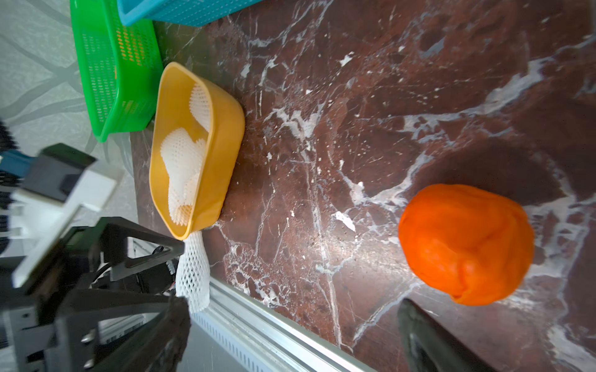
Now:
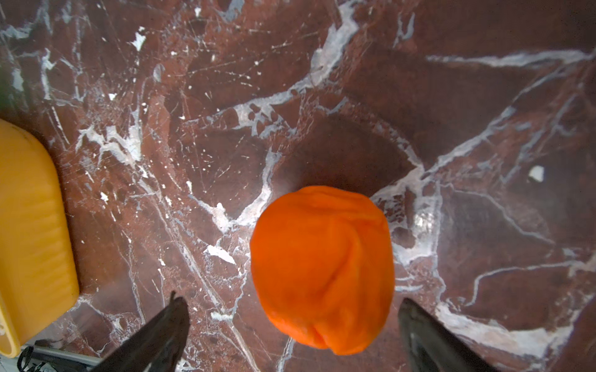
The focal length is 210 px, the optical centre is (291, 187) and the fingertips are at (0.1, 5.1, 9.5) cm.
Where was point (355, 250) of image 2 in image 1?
[510, 225]
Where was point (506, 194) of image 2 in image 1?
out of view
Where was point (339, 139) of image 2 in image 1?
[493, 158]
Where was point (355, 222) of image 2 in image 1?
[512, 210]
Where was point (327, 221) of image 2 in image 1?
[487, 203]
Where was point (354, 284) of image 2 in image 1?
[506, 246]
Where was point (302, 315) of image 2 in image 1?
[454, 255]
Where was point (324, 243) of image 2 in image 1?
[484, 215]
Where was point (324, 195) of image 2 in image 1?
[479, 191]
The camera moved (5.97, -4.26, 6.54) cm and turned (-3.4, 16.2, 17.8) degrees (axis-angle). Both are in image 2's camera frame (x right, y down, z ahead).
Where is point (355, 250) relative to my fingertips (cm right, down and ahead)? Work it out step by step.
Match in image 1: (510, 225)
Lens distortion: small
With the camera's turn undone = (510, 225) rotated by (3.4, -16.2, -17.8) degrees = (412, 159)
Shift in y = 159 − 250 = -91 px
Pixels from centre = 159 − 187 = -28 px
Depth = (focal length × move down − pixels from centre × move ahead) / shift = (210 × (-4.26) − (-28) × 6.54) / (-91) = (-894.6 − (-183.12)) / (-91) = -711.48 / (-91) = 7.8 cm
Right of the camera = (x − centre x) × depth / focal length = (355 − 291) × 7.8 / 210 = 2.4 cm
Down from the camera = (y − centre y) × depth / focal length = (250 − 187) × 7.8 / 210 = 2.3 cm
From the fingertips = (right, down, depth) − fingertips = (2.4, 2.3, 7.8) − (0.1, 5.1, 9.5) = (2.3, -2.8, -1.7) cm
Between the fingers? no
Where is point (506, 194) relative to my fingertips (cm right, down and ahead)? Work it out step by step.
Match in image 1: out of view, so can't triangulate
Depth ≈ 10.6 cm
Right of the camera = (x − centre x) × depth / focal length = (506 − 291) × 10.6 / 210 = 10.9 cm
Down from the camera = (y − centre y) × depth / focal length = (194 − 187) × 10.6 / 210 = 0.4 cm
From the fingertips = (right, down, depth) − fingertips = (10.9, 0.4, 10.6) − (0.1, 5.1, 9.5) = (10.8, -4.7, 1.1) cm
Between the fingers? no
